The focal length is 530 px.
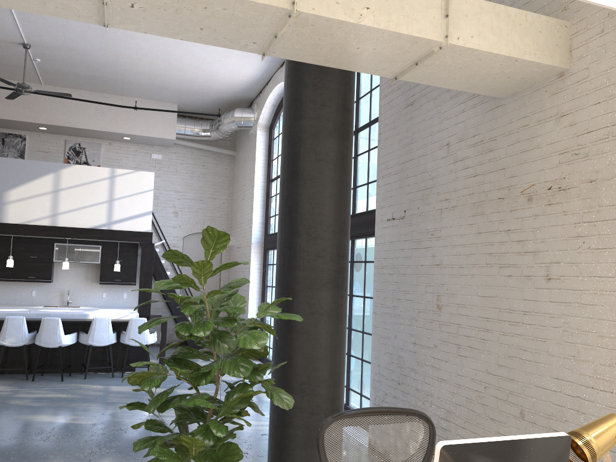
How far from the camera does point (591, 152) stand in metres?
3.03

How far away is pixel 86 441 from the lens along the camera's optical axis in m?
5.24

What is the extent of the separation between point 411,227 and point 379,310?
3.22 feet

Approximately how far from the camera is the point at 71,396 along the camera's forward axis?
7.03 meters

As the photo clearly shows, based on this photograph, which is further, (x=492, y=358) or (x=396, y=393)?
(x=396, y=393)

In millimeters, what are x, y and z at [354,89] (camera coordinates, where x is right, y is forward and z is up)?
(336, 3897, 1095)

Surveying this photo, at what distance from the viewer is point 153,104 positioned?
38.3 feet

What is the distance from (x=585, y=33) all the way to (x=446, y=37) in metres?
0.90

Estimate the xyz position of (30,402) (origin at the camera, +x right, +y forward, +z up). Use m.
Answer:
(-3.46, 6.66, -2.03)

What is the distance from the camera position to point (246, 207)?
37.4 ft

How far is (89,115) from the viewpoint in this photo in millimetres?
11226

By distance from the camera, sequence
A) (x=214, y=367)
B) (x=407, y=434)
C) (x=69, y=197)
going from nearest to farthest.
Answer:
(x=214, y=367), (x=407, y=434), (x=69, y=197)

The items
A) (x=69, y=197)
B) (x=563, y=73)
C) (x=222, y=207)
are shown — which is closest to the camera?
(x=563, y=73)

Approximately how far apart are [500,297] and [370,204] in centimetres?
294

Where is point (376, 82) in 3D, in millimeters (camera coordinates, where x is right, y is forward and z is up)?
(830, 6481, 1902)

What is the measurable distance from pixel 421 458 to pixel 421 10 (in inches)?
90.0

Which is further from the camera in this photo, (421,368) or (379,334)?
(379,334)

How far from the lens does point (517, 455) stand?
1.61 m

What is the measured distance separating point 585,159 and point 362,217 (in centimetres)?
354

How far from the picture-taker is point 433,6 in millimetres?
2910

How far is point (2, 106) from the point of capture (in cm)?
1069

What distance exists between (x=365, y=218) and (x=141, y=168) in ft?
24.9

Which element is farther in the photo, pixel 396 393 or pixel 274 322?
pixel 396 393
